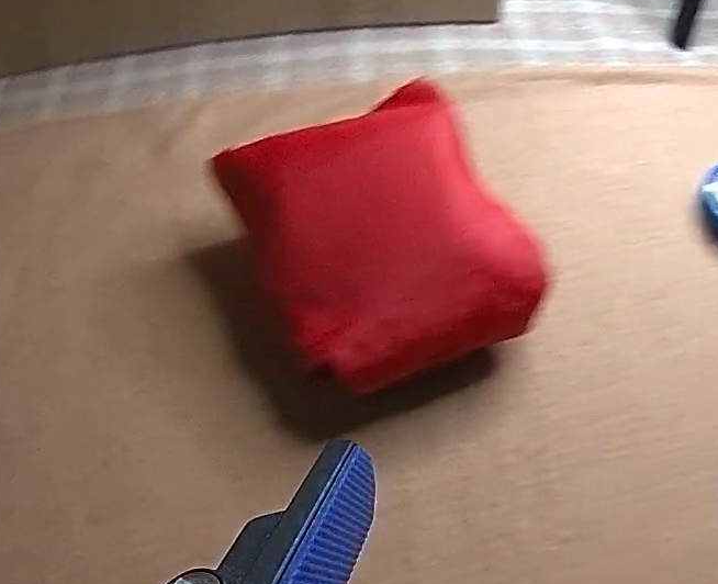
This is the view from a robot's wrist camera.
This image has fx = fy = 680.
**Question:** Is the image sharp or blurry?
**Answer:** Somewhat blurry, as if from motion

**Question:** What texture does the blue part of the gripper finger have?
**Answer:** It has a row of narrow parallel ridges along it.

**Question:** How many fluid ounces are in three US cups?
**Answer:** Three US cups equal 24 US fluid ounces.

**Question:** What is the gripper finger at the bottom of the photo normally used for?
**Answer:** Grasping and holding objects

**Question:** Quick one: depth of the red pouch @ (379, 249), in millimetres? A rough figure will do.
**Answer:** 222

